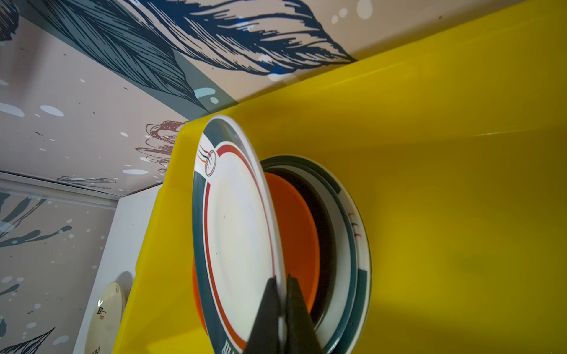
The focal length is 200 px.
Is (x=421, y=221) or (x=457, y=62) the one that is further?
(x=421, y=221)

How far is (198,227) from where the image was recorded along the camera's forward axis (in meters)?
0.22

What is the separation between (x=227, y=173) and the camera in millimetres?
173

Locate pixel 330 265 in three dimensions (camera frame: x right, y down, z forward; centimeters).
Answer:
(3.7, 6.3, 14.9)

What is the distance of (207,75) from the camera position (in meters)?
0.22

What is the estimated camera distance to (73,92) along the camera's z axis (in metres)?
0.25

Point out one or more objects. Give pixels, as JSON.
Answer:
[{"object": "plain orange plate", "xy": [297, 229]}, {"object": "black plate", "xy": [323, 220]}]

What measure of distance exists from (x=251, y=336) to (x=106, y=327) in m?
0.56

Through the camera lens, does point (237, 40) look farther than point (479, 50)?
Yes

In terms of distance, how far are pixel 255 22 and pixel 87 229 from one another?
0.75 meters

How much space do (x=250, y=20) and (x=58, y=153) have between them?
0.48 m

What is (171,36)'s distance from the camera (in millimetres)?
181

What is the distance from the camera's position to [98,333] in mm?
421

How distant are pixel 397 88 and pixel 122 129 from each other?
377mm

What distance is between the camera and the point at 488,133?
0.489 feet

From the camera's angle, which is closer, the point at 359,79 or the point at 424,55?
the point at 424,55

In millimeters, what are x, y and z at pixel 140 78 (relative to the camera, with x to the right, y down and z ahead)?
(-159, -101, 224)

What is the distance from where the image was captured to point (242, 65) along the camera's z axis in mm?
204
